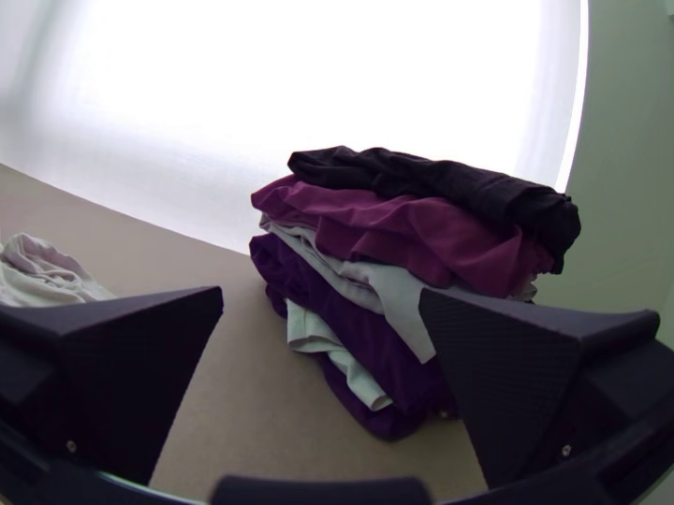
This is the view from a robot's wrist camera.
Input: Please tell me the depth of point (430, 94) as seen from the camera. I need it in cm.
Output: 56.8 cm
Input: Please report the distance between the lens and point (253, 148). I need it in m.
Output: 0.588 m
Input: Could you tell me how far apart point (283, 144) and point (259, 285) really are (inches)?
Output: 11.3 in
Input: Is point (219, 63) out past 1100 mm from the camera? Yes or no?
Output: no
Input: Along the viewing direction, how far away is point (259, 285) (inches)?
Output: 18.2 in
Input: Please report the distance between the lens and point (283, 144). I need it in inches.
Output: 23.2 in
